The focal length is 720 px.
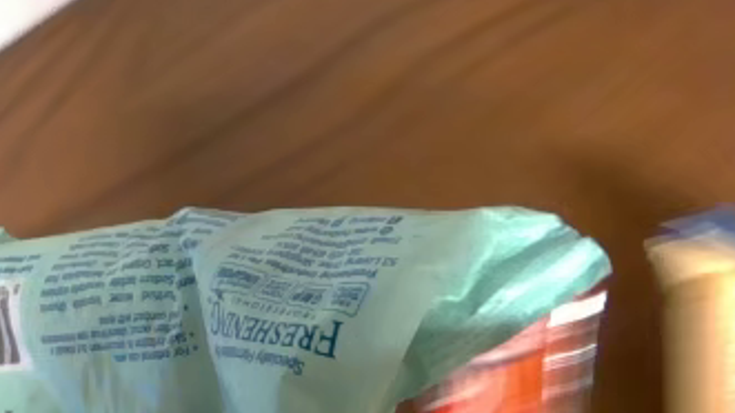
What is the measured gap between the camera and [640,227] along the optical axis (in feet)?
0.934

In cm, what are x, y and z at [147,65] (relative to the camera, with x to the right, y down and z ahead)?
(-9.7, -6.2, 31.3)

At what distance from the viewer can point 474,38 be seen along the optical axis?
1.048 ft

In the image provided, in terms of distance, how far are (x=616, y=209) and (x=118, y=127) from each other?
20.3 centimetres

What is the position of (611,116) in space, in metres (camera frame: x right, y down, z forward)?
(0.097, -0.036, 0.304)

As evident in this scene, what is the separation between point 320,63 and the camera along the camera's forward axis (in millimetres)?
314

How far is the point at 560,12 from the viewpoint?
32.5 cm

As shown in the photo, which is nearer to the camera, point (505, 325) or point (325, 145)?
point (505, 325)

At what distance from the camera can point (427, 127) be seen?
301mm

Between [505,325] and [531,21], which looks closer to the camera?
[505,325]

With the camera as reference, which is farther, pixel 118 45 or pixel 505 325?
pixel 118 45

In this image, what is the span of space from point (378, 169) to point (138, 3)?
140 millimetres

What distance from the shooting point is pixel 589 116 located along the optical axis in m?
0.304

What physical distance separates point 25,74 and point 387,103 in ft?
0.531

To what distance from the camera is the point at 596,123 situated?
30.3 centimetres

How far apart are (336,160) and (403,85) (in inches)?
1.77

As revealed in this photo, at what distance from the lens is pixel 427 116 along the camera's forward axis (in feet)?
0.996

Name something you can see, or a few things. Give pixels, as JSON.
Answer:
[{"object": "pale green soft wipes packet", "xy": [243, 336]}]
